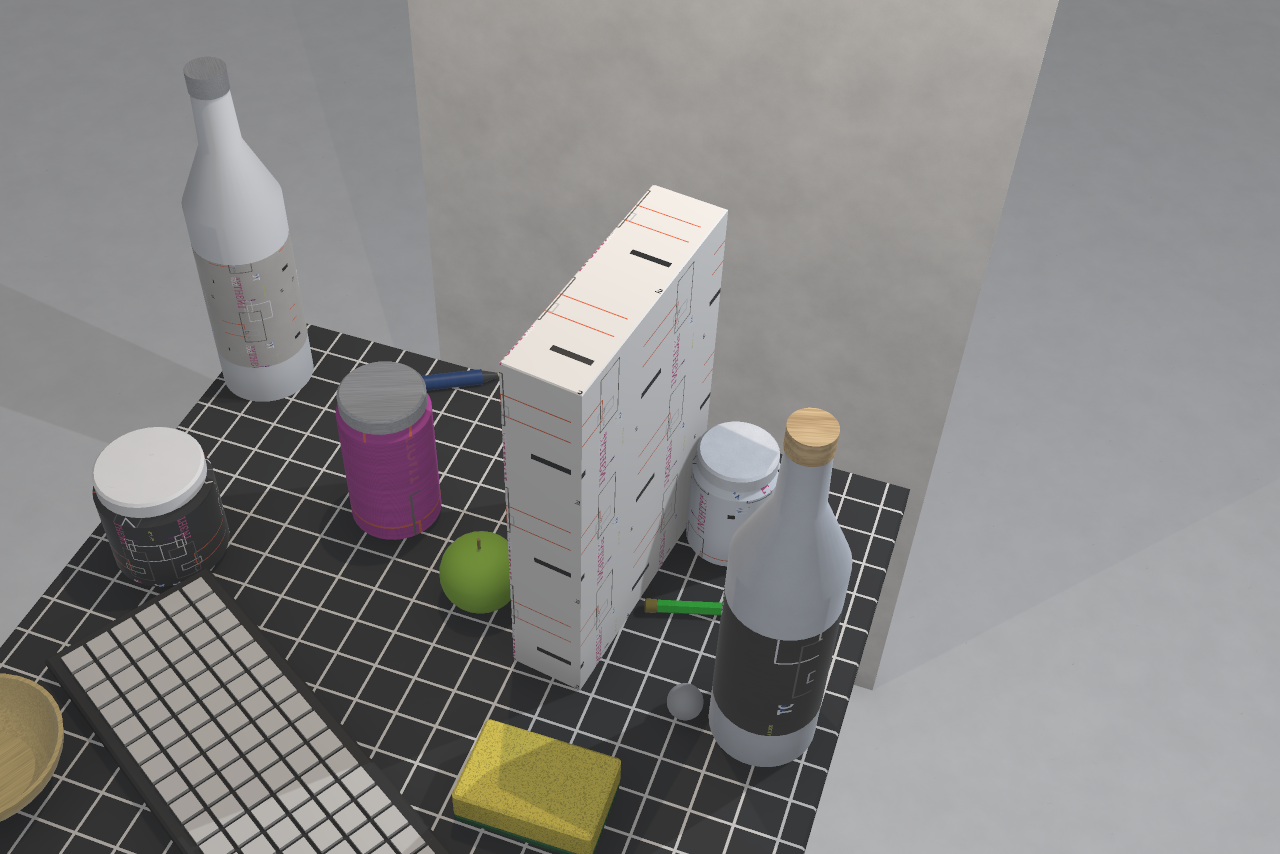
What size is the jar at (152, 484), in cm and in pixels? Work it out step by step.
True size ≈ 11.5 cm
Endpoints: (133, 431), (187, 577)
Size in the image = √((187 − 133)² + (577 − 431)²) = 156 px
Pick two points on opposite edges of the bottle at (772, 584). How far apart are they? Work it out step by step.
True size ≈ 7.3 cm
Endpoints: (726, 578), (845, 595)
Size in the image = √((845 − 726)² + (595 − 578)²) = 120 px
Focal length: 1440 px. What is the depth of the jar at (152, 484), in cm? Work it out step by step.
Distance from the camera = focal length × true size / size in the image = 1440 × 11.5 / 156 = 106.2 cm
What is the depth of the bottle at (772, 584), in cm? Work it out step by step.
Distance from the camera = focal length × true size / size in the image = 1440 × 7.3 / 120 = 87.6 cm
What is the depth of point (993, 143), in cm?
131.7
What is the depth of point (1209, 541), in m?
2.154
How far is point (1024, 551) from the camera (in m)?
2.129
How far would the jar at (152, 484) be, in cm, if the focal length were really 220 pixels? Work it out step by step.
Distance from the camera = focal length × true size / size in the image = 220 × 11.5 / 156 = 16.2 cm
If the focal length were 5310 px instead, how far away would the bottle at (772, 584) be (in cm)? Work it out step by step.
Distance from the camera = focal length × true size / size in the image = 5310 × 7.3 / 120 = 323.0 cm
